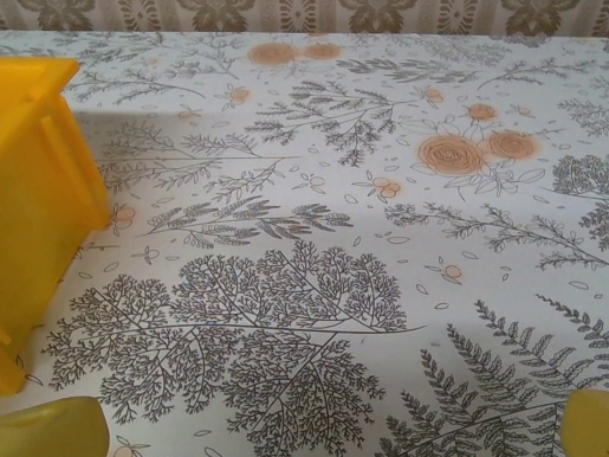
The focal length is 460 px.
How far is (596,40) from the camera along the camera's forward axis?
384 mm

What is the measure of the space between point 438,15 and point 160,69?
24.4cm

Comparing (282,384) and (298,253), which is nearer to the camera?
(282,384)

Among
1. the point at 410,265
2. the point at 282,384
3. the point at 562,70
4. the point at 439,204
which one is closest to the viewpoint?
the point at 282,384

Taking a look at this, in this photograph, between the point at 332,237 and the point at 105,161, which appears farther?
the point at 105,161

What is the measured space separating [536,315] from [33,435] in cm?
19.3

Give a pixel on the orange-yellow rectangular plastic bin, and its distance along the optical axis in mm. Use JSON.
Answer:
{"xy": [7, 182], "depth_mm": 179}

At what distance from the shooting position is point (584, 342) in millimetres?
189

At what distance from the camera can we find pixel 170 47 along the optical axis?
1.298 feet

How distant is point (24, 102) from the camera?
0.627 feet

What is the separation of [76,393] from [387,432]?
4.86 inches

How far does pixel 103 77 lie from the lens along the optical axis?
36.5cm

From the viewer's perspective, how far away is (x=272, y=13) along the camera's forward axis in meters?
0.417

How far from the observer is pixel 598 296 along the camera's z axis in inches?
8.06

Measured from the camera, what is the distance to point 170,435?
0.172m

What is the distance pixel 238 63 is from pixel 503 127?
209 millimetres

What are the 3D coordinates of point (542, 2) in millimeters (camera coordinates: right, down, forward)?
(208, -197, 394)

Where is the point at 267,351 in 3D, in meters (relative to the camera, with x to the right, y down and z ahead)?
(-0.015, 0.052, 0.195)
